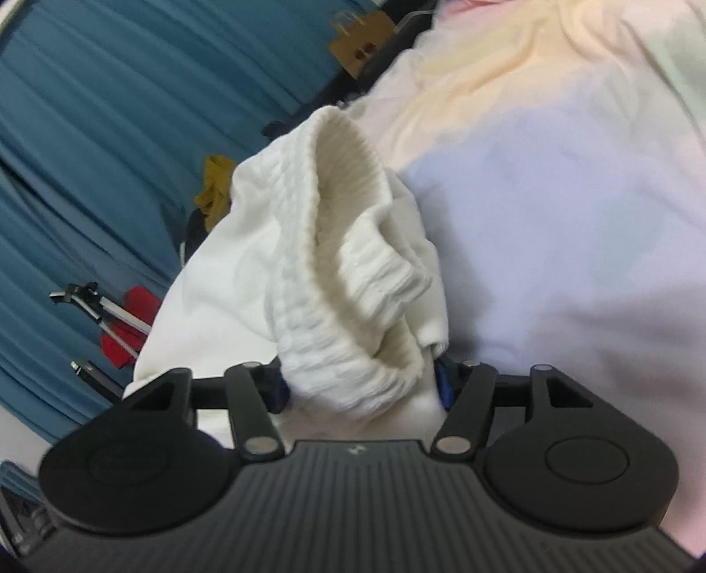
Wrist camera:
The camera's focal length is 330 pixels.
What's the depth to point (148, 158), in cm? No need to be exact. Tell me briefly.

Judging by eye, point (148, 158) is 108 centimetres from the camera.

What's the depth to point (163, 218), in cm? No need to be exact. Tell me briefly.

Judging by eye, point (163, 218) is 120 centimetres from the camera.

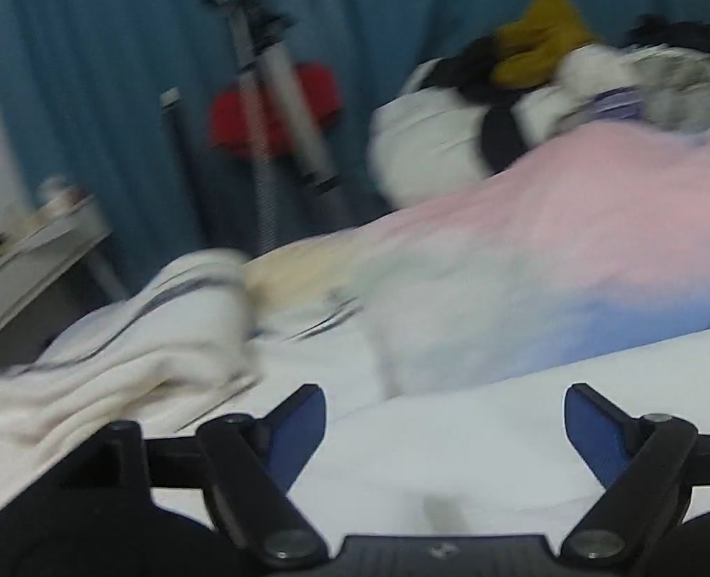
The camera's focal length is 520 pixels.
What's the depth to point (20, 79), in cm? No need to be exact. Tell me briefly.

Judging by eye, point (20, 79) is 171 centimetres from the camera.

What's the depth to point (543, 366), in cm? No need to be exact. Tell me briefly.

Judging by eye, point (543, 366) is 31 centimetres from the camera.

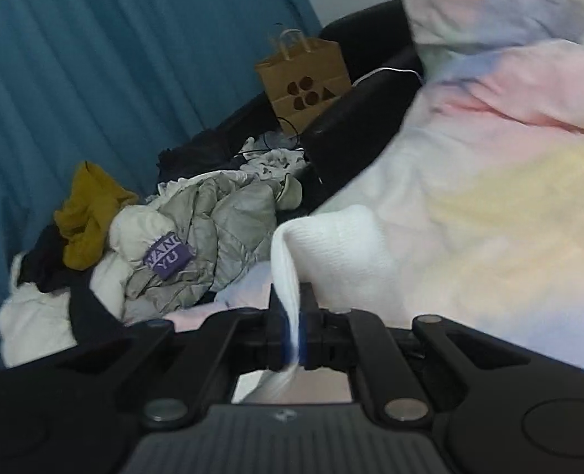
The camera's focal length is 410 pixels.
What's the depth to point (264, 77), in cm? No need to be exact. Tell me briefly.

Judging by eye, point (264, 77) is 114 centimetres from the camera.

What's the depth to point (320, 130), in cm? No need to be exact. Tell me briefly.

Judging by eye, point (320, 130) is 80 centimetres from the camera.

